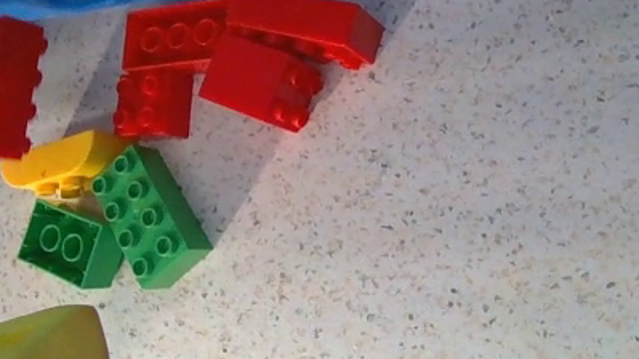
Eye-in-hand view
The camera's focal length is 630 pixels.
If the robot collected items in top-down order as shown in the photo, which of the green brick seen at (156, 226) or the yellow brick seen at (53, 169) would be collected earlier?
the yellow brick
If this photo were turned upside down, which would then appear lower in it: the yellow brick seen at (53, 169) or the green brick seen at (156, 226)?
the yellow brick
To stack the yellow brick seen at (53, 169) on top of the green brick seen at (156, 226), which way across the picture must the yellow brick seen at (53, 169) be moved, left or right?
right
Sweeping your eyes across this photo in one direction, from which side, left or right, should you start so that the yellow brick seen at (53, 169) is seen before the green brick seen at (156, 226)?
left
